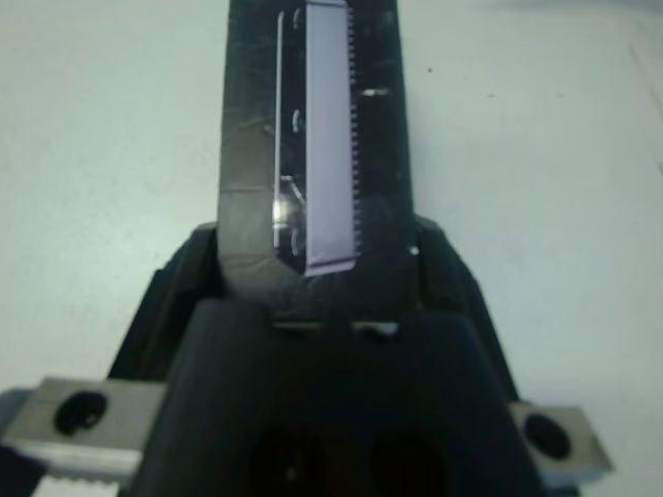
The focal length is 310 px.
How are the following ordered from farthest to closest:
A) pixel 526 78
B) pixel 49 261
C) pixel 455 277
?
1. pixel 526 78
2. pixel 49 261
3. pixel 455 277

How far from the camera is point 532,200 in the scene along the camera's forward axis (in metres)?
0.132

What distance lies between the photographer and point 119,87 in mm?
126

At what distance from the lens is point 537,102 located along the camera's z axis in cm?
14.8

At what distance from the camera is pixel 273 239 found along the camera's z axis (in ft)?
0.284

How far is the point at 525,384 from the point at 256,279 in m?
0.100

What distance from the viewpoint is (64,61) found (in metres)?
0.126

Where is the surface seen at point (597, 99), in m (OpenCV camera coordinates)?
(0.129, -0.073, 0.153)

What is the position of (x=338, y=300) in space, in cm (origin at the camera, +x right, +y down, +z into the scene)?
(0.2, 1.4, 8.2)

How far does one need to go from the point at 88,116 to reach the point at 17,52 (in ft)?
0.177

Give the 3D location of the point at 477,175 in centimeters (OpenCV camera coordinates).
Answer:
(6.1, -3.1, 13.3)

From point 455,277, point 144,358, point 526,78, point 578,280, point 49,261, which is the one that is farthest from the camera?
point 526,78

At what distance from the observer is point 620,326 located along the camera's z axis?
0.121 meters

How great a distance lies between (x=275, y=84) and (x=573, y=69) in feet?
0.514

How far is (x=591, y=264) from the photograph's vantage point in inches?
4.99

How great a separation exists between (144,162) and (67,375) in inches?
3.15

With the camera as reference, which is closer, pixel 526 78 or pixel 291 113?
pixel 291 113

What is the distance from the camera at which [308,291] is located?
0.083 metres

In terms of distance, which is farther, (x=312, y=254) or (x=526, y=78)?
(x=526, y=78)

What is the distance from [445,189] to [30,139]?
169 millimetres

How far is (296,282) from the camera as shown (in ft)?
0.274

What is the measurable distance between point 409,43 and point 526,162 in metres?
0.078

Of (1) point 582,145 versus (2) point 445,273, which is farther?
(1) point 582,145
